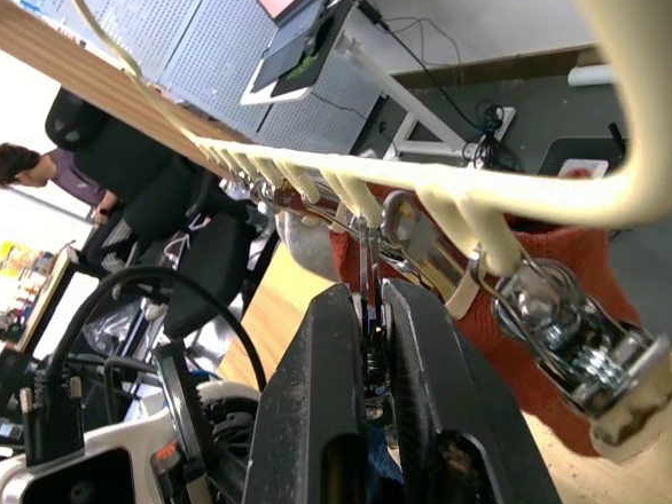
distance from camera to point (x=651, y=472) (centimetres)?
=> Depth: 28.1 cm.
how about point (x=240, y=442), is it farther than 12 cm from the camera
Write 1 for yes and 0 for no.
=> 1
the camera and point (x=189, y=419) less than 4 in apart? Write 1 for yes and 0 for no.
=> 0
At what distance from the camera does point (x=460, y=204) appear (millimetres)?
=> That's 82 mm.
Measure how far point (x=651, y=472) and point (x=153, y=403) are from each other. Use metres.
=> Around 0.297 m.
